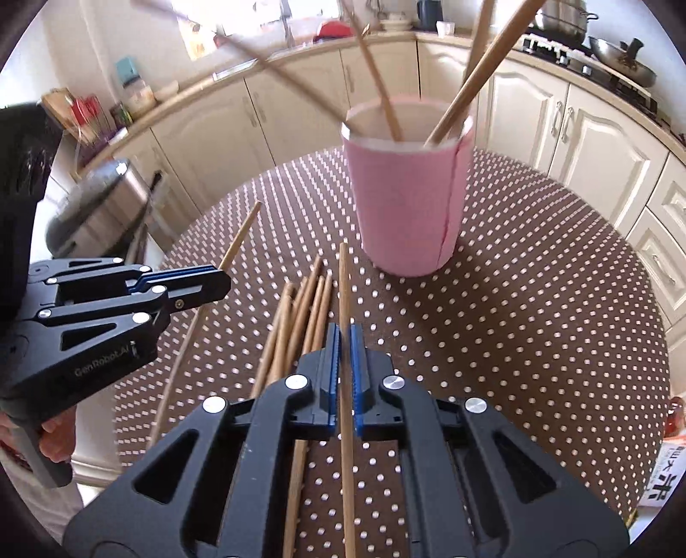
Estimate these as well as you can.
**Question:** Determine whether the surface at <373, 495> is positioned farther from the camera than the round dotted table @ <536, 309>.
**Answer:** No

**Question:** Work out how far the surface at <489, 190> is from the camera's viewpoint. (Unit: mm) Just the number.
**Answer:** 269

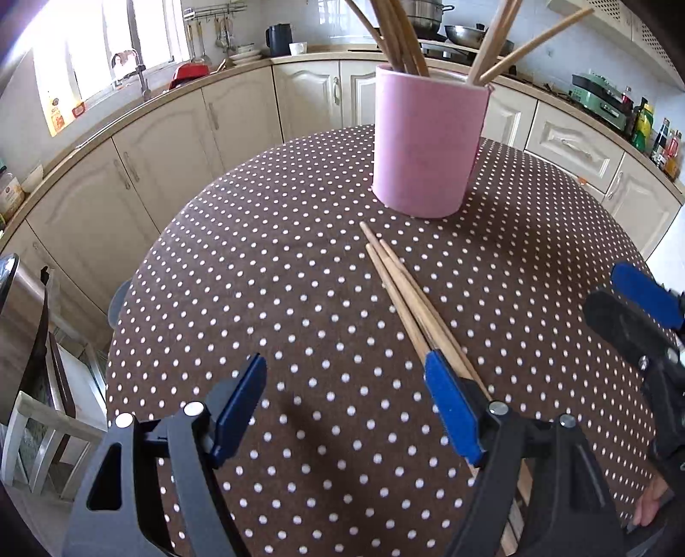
**Question:** Determine whether the desk @ <300, 257> is positioned farther from the camera than the surface at <386, 502>.
**Answer:** Yes

**Question:** Work out how far the pink cylindrical holder @ <427, 141> is from the camera's viewpoint. (Unit: mm) Just the number.
**Answer:** 167

